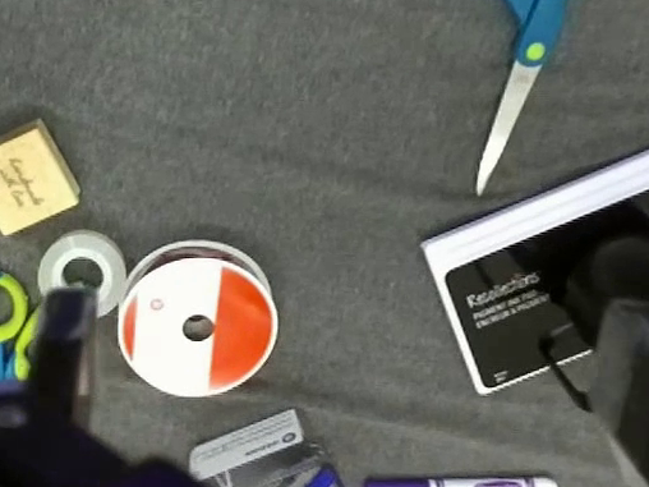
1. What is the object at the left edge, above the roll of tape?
A wooden stamp block
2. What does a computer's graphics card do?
It processes and produces the images that are shown on the screen.
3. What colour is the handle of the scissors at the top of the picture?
The handle is blue with a small yellow-green dot.
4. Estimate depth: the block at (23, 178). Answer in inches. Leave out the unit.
20.1
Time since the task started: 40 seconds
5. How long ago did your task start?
My task started 40 seconds ago.
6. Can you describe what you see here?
I see craft supplies on a dark grey cloth, including scissors, an ink pad, a wooden block, a roll of tape, a spool and a purple and white marker, with dark parts of a gripper at the edges.
